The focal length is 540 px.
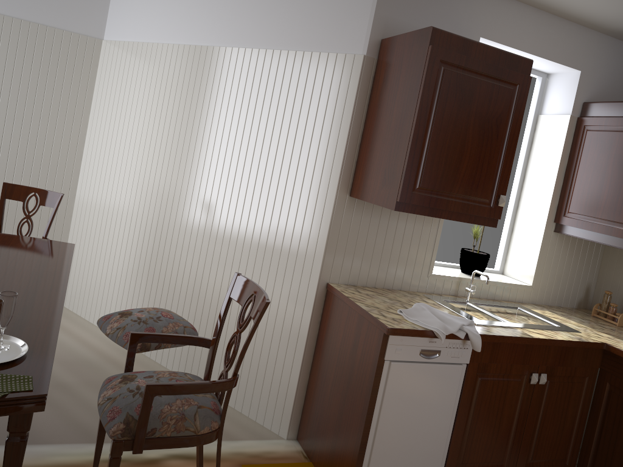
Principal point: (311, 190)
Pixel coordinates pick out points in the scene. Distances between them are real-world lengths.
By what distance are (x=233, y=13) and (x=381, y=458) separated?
8.01 ft

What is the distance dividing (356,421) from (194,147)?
1805 mm

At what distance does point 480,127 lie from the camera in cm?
234

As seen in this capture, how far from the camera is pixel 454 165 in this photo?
7.59 feet

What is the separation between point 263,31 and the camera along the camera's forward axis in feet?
9.79

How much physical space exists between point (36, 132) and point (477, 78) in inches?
119

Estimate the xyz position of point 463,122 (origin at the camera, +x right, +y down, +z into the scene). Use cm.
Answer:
(65, -29, 230)

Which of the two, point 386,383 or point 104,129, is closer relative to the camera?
point 386,383

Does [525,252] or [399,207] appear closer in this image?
[399,207]

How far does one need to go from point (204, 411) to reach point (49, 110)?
9.47ft

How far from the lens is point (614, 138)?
9.48ft

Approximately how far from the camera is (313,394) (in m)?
2.63

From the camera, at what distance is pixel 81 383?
9.38ft

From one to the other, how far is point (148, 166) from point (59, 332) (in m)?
1.20

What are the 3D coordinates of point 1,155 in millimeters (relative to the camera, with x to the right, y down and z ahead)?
(-2144, -239, 3721)

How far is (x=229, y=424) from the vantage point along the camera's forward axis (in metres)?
2.74

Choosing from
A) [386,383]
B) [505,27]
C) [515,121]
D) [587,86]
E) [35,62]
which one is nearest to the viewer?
[386,383]

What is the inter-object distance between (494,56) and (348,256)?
3.80 ft

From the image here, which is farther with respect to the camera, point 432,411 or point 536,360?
point 536,360

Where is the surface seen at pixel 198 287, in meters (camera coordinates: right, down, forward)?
(-0.66, 0.57, 3.13)

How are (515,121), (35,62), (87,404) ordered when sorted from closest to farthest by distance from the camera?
(515,121) → (87,404) → (35,62)

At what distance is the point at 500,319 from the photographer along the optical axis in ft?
8.57

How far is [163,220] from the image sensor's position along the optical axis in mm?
3350
